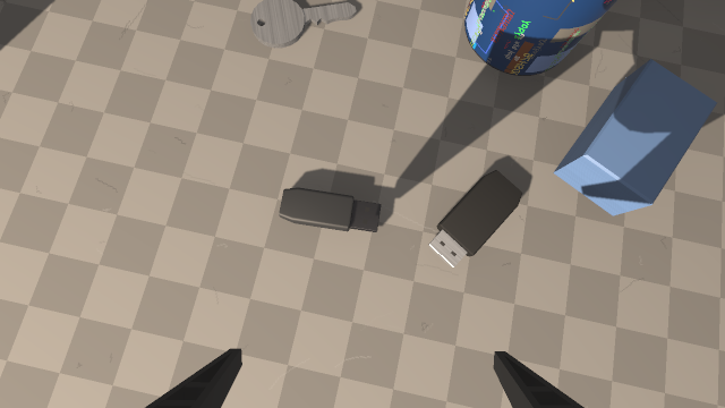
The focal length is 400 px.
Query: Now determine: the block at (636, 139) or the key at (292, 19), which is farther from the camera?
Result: The key, by depth.
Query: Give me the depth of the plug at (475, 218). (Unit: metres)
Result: It's 0.17 m away.
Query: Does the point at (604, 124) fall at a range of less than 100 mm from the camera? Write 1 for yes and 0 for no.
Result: 0
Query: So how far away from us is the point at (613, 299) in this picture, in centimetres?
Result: 17 cm from the camera.
